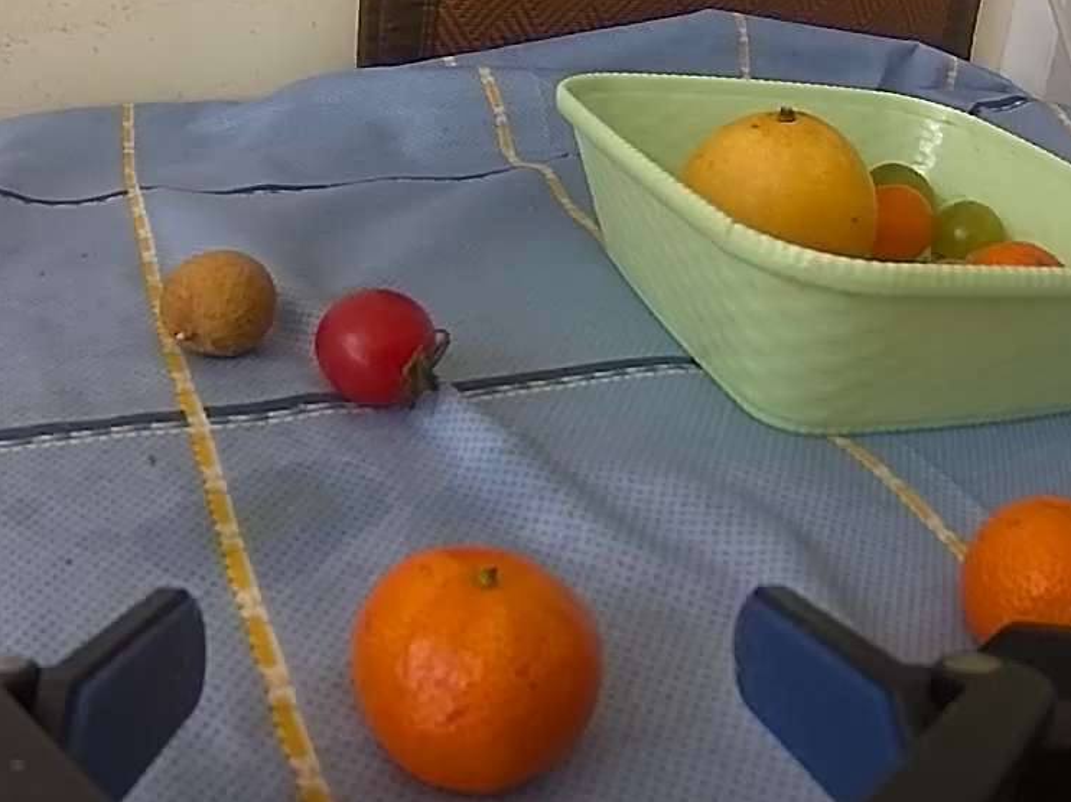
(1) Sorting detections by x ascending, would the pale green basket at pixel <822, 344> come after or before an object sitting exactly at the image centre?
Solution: after
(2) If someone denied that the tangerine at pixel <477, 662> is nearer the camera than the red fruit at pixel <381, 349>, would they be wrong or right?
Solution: wrong
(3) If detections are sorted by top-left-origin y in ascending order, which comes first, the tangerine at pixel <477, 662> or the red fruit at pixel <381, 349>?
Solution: the red fruit
